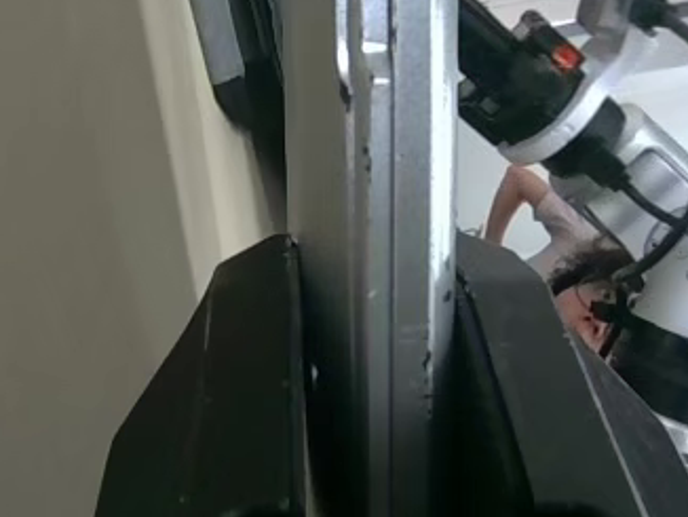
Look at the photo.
Q: Next, the distance between point (258, 47) and point (570, 104). [centimetres] Reply in plain English.
A: I'd say 14.8 centimetres.
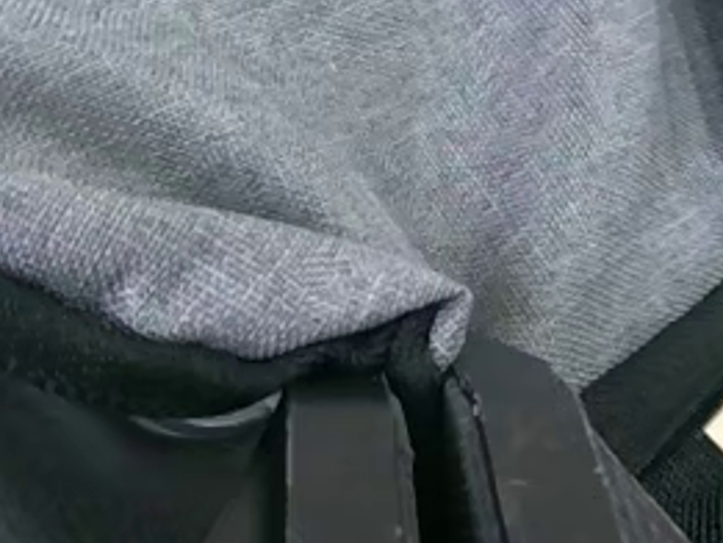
Q: Next, the distance between point (380, 358) and point (616, 350). [centimetres] Reply in plain English.
A: I'd say 4.5 centimetres.
